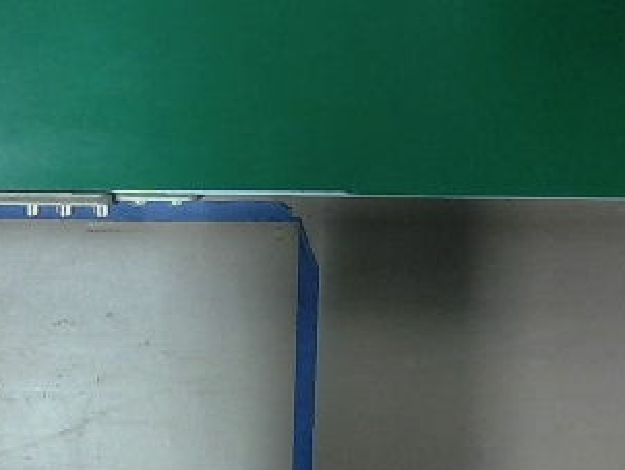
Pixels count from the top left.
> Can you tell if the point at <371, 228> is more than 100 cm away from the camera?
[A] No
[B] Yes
A
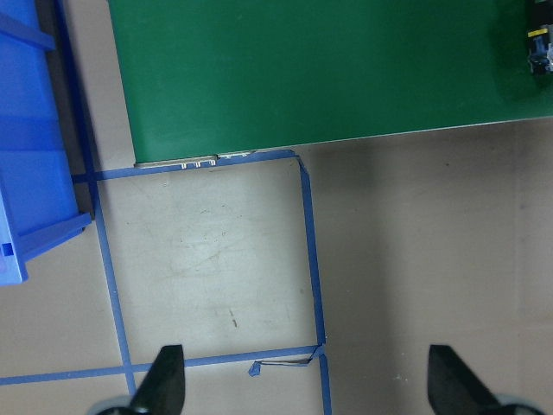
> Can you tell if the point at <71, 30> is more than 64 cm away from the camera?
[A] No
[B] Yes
A
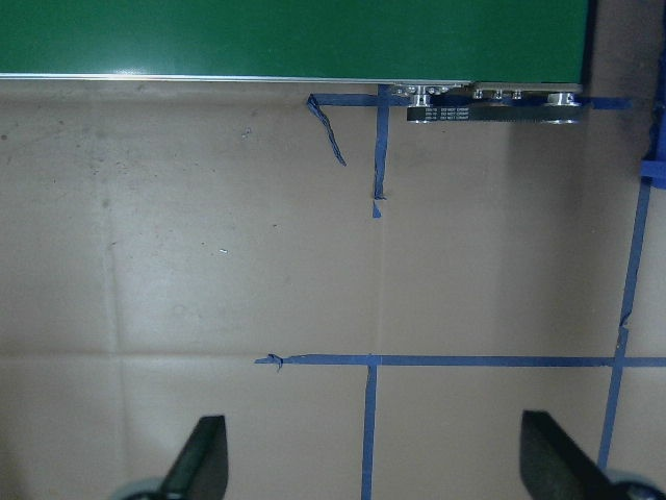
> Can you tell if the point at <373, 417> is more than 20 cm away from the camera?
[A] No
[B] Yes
B
